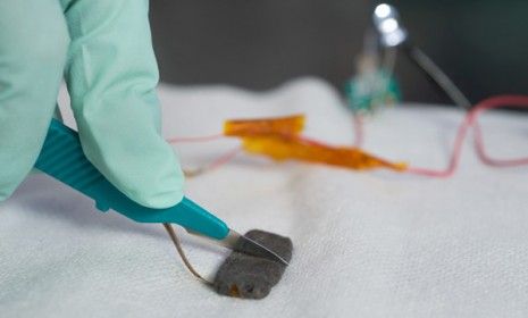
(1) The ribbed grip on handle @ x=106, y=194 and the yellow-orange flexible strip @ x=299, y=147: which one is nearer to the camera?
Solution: The ribbed grip on handle
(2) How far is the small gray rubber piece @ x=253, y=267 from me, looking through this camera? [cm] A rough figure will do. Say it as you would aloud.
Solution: Twenty-seven centimetres
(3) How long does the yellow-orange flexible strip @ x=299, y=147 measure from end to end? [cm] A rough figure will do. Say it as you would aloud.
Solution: Six centimetres
